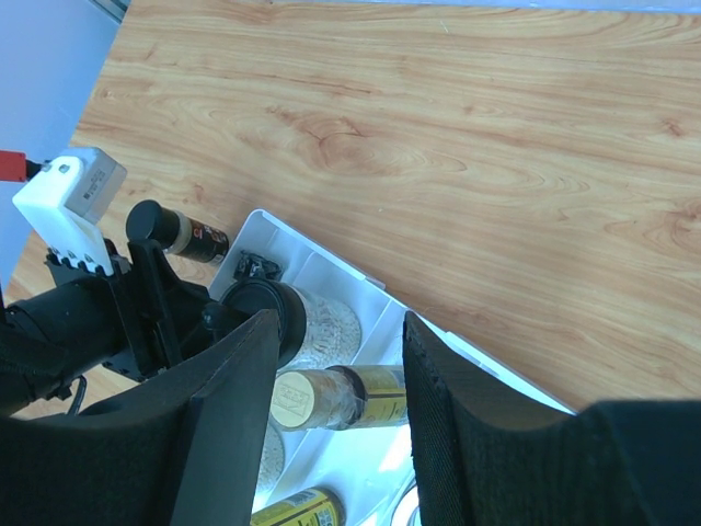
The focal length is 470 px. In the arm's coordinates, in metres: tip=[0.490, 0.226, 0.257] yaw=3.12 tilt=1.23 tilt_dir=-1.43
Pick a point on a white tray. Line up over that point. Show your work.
White tray: pixel (354, 460)
Going straight down, the gripper lands at: (480, 377)
Gap right in the picture ≈ -0.104 m
Gap up in the picture ≈ -0.060 m
Picture right, in the arm's axes = (cos(yaw), sin(yaw)) = (cos(3.12), sin(3.12)) = (-1.000, 0.022)
Picture up, in the arm's axes = (-sin(yaw), cos(yaw)) = (-0.022, -1.000)
Move = gap right * picture right + gap up * picture up = -0.104 * (-1.000, 0.022) + (-0.060) * (-0.022, -1.000) = (0.105, 0.058) m
Goal = tip + move = (0.490, 0.226) + (0.105, 0.058) = (0.595, 0.284) m
Length of the move = sqrt(0.105^2 + 0.058^2) = 0.120 m
Lined up before moving (within 0.02 m)? 0.120 >= 0.02, so no
